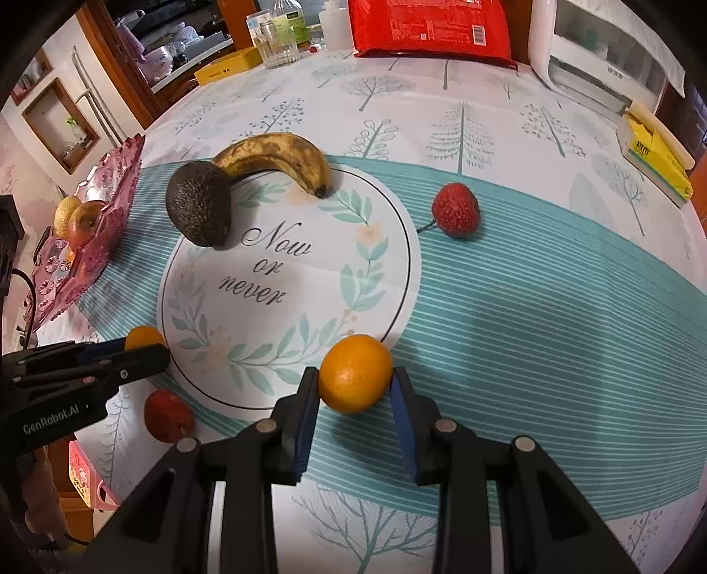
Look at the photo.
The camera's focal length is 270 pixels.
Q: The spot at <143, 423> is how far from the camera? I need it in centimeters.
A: 14.2cm
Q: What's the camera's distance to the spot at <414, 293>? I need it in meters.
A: 0.153m
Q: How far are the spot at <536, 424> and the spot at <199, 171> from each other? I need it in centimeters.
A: 27.6cm
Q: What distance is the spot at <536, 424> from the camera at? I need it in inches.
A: 4.5in
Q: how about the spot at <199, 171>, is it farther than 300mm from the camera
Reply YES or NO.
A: NO
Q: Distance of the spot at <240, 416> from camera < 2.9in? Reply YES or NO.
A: NO
